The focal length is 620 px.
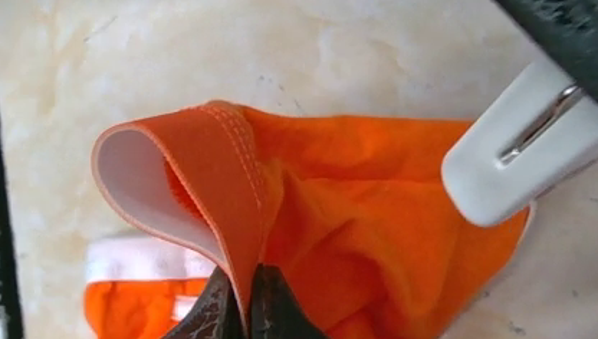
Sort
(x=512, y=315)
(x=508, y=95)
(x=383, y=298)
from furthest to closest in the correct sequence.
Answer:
(x=512, y=315) → (x=383, y=298) → (x=508, y=95)

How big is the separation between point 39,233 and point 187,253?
0.078 m

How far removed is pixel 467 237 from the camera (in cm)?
21.0

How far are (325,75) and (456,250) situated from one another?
94mm

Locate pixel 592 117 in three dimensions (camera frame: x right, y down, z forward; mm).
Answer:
(37, -7, 80)

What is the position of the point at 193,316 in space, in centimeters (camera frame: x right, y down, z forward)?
(-1.8, 2.5, 10.6)

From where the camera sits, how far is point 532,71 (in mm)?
86

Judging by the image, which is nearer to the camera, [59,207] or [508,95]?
[508,95]

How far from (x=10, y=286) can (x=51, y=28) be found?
0.416 feet

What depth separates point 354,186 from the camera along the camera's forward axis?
209 millimetres

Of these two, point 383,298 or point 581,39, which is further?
point 383,298

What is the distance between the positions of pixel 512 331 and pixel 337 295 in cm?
7.1

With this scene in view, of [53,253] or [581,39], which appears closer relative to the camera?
[581,39]

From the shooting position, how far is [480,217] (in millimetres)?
104

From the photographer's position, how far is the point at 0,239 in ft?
0.888

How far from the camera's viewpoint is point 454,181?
0.106 m

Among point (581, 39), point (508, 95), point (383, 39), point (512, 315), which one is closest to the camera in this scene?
point (581, 39)

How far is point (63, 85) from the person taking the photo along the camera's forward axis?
28.9 cm

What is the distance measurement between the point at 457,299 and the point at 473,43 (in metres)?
0.103

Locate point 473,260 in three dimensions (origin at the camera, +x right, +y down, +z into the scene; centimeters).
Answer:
(5.9, 3.1, 21.1)

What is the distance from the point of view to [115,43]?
0.951 feet

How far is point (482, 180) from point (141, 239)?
17.1 centimetres

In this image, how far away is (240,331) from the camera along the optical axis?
0.103 m
